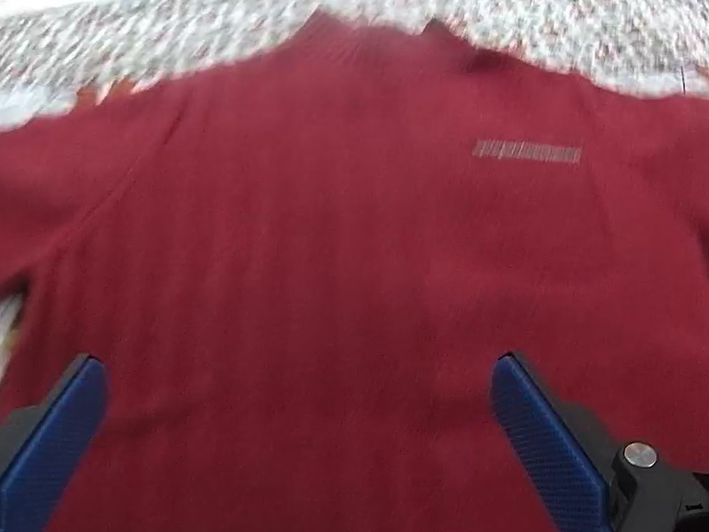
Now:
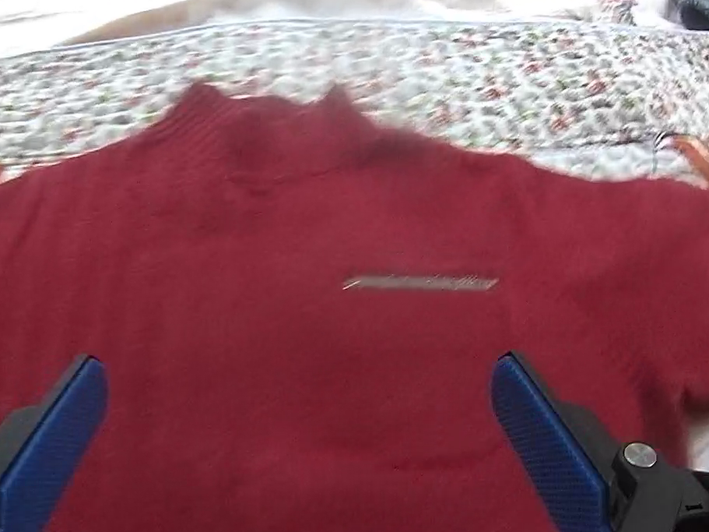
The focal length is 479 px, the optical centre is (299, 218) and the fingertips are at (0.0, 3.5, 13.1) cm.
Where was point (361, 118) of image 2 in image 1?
[461, 40]
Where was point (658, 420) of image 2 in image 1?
out of view
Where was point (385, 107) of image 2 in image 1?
[473, 38]
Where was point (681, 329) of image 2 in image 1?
out of view
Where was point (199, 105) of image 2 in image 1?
[326, 27]
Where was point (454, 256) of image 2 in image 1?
[547, 135]
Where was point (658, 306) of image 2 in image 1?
[700, 178]
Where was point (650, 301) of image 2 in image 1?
[694, 174]
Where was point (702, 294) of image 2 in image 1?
out of view
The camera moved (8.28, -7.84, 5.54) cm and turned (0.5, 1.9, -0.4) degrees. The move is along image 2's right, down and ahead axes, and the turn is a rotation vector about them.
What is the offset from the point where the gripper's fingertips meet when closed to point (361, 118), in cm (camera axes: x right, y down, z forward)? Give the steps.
Match in image 1: (461, 40)
Lens distortion: too large to triangulate
Depth by eye ~ 32.0 cm
Right of the camera = (x - centre x) * depth / focal length = (361 - 299) * 32.0 / 479 = 4.1 cm
Down from the camera = (y - centre y) * depth / focal length = (118 - 218) * 32.0 / 479 = -6.7 cm
Offset = (right, down, depth) - fingertips = (4.1, -6.7, 32.0) - (0.0, 3.5, 13.1) = (4.1, -10.2, 18.9) cm
If I closed now, would that point be between the fingertips? no
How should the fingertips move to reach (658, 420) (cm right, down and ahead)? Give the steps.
Match in image 1: out of view, so can't triangulate
Depth by eye ~ 18.8 cm
Right of the camera ~ 19.5 cm
Down from the camera ~ 10.9 cm
Offset = (right, down, depth) - fingertips = (19.5, 10.9, 18.8) - (0.0, 3.5, 13.1) = (19.5, 7.4, 5.7) cm
If I closed now, would that point be between the fingertips? no
